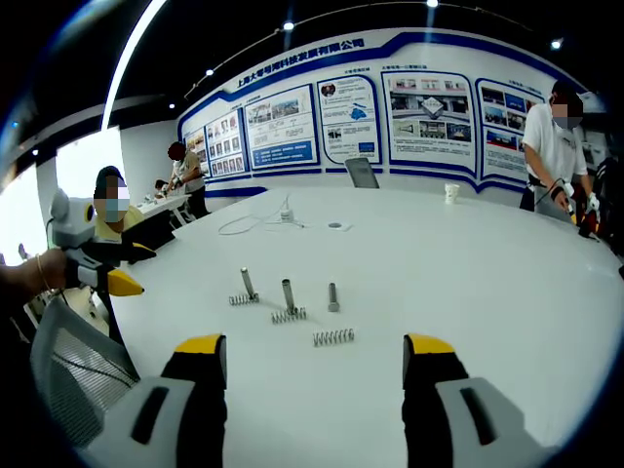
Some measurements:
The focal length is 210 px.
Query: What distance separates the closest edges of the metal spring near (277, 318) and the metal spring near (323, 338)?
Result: approximately 3.8 cm
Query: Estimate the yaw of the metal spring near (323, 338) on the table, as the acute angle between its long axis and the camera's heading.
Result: approximately 86 degrees
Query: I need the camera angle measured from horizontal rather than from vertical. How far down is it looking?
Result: approximately 22 degrees
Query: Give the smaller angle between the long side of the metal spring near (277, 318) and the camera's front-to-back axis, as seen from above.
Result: approximately 85 degrees
